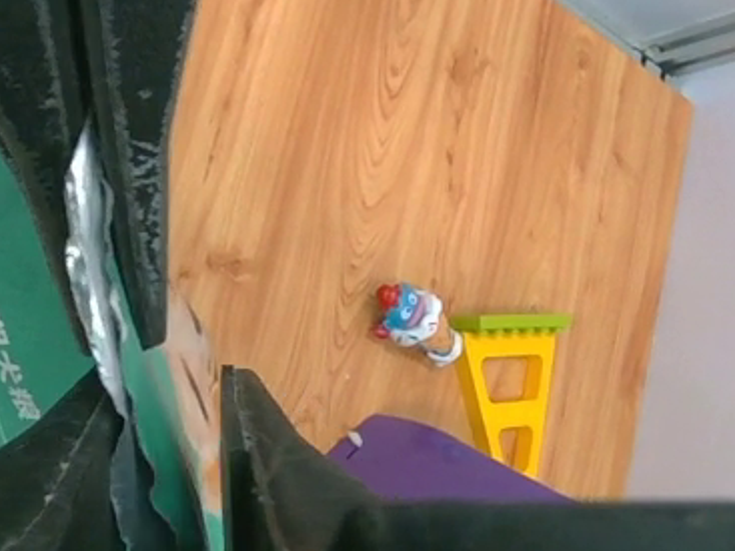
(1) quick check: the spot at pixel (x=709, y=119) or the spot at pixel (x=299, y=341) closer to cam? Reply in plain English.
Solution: The spot at pixel (x=299, y=341).
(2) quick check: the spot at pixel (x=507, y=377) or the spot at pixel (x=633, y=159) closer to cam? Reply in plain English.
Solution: The spot at pixel (x=507, y=377).
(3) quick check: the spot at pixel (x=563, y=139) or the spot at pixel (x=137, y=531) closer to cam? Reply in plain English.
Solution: The spot at pixel (x=137, y=531).
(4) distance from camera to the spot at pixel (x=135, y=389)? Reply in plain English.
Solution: Approximately 12.5 cm.
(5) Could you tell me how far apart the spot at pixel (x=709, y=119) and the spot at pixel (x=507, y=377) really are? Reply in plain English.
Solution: They're about 34.3 cm apart.
